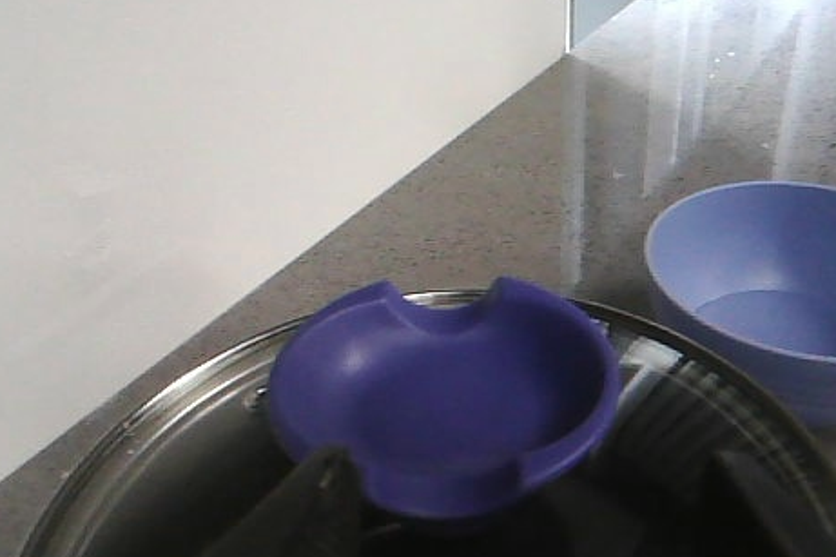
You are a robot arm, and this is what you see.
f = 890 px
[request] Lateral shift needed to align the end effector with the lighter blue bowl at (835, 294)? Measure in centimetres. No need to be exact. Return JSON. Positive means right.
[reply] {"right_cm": 17}
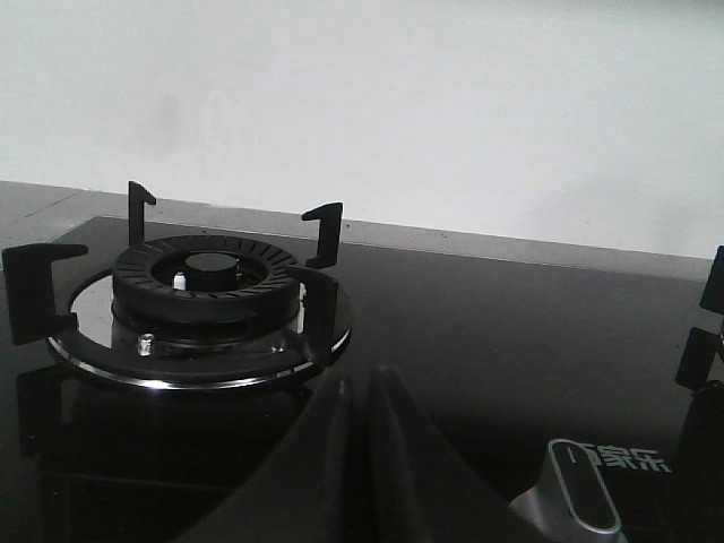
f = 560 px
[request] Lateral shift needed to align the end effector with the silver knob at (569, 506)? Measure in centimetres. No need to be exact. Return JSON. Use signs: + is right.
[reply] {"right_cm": 7}
